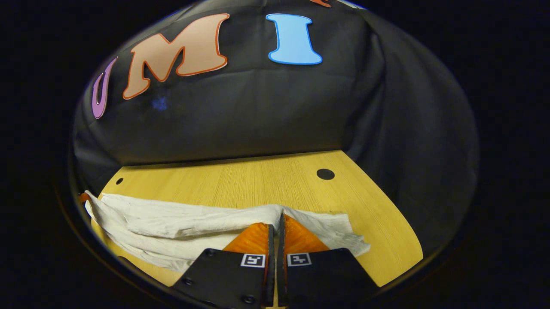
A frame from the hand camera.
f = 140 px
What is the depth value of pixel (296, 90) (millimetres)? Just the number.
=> 347
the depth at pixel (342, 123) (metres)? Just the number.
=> 0.439
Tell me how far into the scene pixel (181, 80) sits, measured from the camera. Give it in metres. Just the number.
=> 0.250
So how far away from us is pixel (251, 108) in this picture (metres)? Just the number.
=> 0.356
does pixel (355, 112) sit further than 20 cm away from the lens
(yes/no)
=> Yes.
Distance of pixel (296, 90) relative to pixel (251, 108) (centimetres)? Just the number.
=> 14.0
